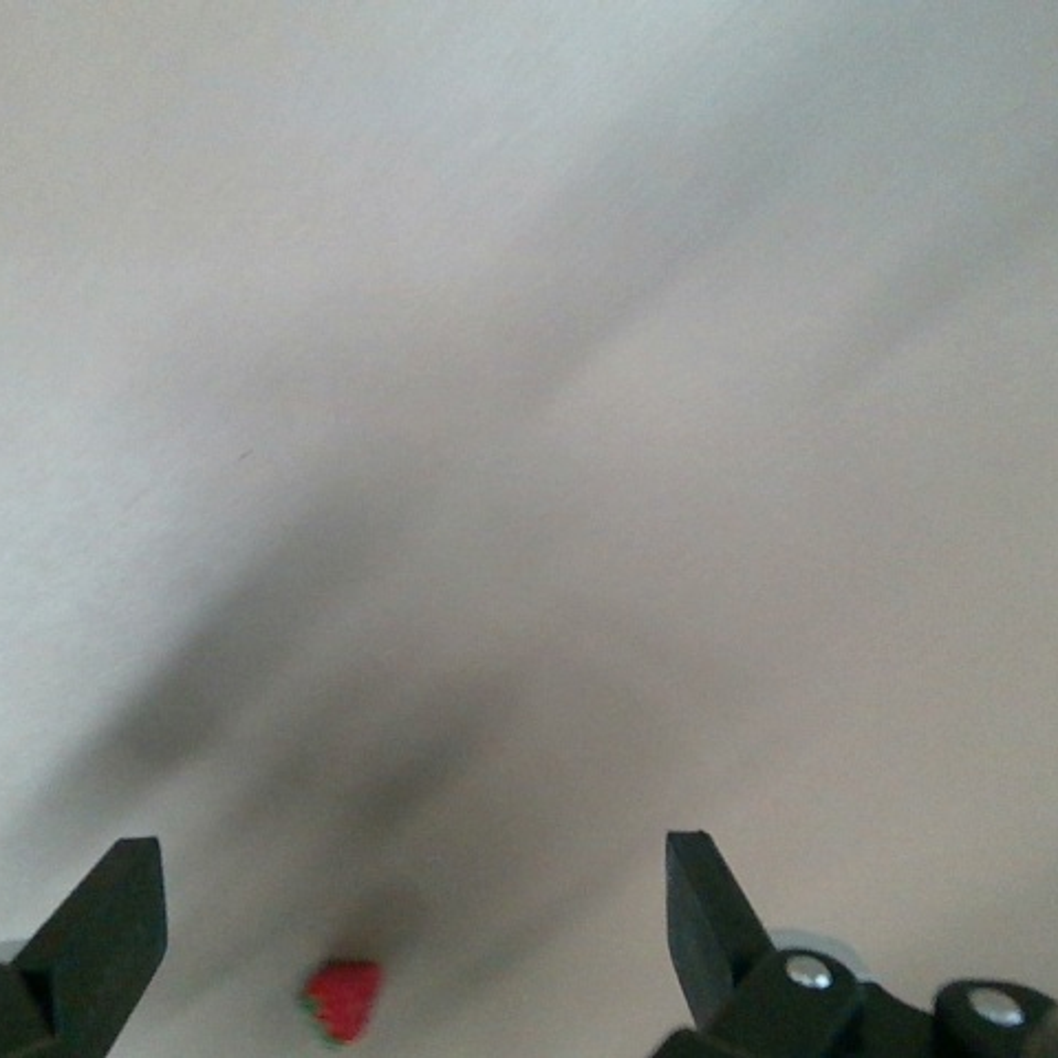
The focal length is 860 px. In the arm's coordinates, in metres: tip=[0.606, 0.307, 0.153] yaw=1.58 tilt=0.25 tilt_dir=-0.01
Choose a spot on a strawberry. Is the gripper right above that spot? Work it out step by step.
Strawberry: at (342, 997)
Going straight down, the gripper lands at: (439, 543)
Gap right in the image ≈ -0.048 m
Gap up in the image ≈ -0.206 m
Image right, in the arm's axes = (cos(yaw), sin(yaw)) = (cos(1.58), sin(1.58)) = (-0.009, 1.000)
Image up, in the arm's axes = (-sin(yaw), cos(yaw)) = (-1.000, -0.009)
Move = gap right × image right + gap up × image up = -0.048 × (-0.009, 1.000) + (-0.206) × (-1.000, -0.009) = (0.206, -0.046) m
Target = tip + move = (0.606, 0.307) + (0.206, -0.046) = (0.812, 0.261) m
Distance to move = √(0.206² + (-0.046)²) = 0.211 m
Lined up (within 0.02 m)? 0.211 ≥ 0.02, so no
